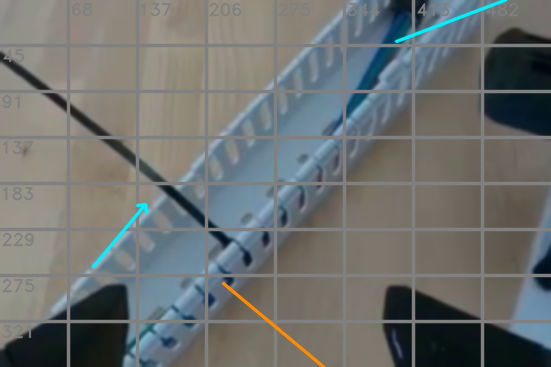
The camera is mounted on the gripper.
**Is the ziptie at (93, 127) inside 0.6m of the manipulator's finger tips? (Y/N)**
Y.

